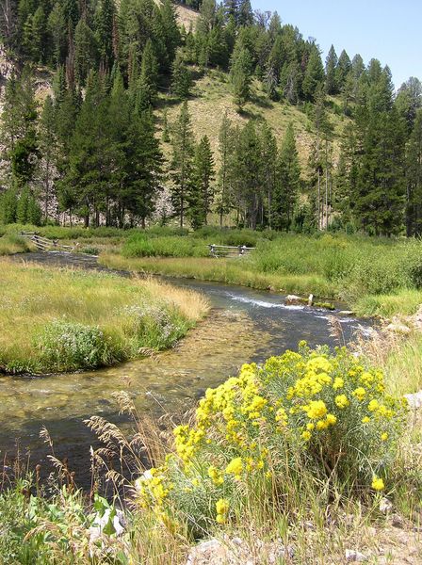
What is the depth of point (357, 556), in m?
2.959
